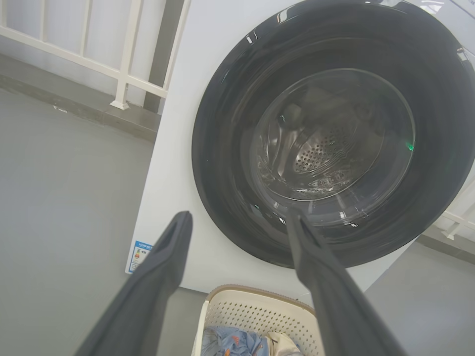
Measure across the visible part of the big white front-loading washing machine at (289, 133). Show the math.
Actual span ≈ 52.7 cm
Edge pixels: (165, 103), (467, 176)
Span in pixels = √((467 - 165)² + (176 - 103)²) = 311 px
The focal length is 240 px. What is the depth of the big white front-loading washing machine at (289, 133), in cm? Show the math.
Distance = focal length × actual span / span in pixels = 240 × 52.7 / 311 = 40.7 cm
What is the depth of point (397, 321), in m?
0.855
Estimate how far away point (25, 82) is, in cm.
108.2
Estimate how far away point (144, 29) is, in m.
1.098
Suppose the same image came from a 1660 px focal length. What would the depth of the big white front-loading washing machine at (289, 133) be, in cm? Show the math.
Distance = focal length × actual span / span in pixels = 1660 × 52.7 / 311 = 281.3 cm
